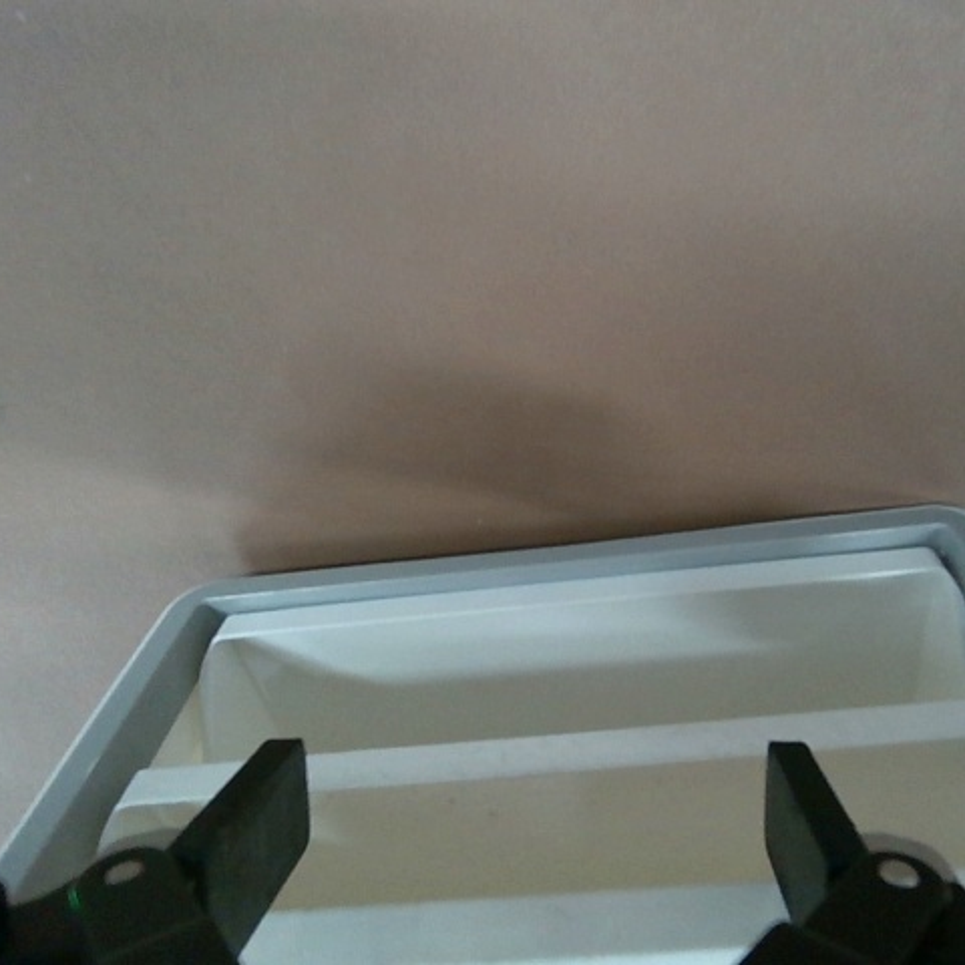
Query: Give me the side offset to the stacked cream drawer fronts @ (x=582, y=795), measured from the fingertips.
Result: Right: 1cm
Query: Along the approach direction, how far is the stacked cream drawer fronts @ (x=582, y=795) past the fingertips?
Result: Roughly 4cm
